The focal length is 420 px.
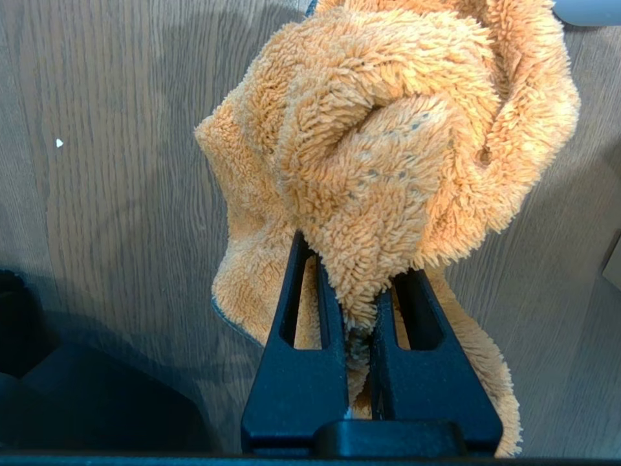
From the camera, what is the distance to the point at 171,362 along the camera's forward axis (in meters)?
0.514

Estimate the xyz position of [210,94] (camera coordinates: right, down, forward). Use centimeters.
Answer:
(-9.0, -12.4, 37.7)

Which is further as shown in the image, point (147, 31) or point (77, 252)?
point (77, 252)

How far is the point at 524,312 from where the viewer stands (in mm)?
451

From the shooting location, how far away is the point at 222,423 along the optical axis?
553 mm

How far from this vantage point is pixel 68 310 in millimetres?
489

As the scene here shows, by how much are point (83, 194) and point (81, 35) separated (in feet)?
0.491

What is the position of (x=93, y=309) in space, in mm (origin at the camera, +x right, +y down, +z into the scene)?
(-253, 90, 487)

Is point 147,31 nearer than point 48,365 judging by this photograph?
Yes

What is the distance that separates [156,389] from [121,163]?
0.277 metres

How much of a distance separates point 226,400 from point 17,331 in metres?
0.252

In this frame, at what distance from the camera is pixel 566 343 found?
46.7cm

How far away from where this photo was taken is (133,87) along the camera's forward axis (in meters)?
0.378

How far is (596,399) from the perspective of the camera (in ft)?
1.645

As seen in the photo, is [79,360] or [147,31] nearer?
[147,31]

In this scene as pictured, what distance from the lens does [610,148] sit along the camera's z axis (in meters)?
0.367

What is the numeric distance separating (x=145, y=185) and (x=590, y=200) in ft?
1.410
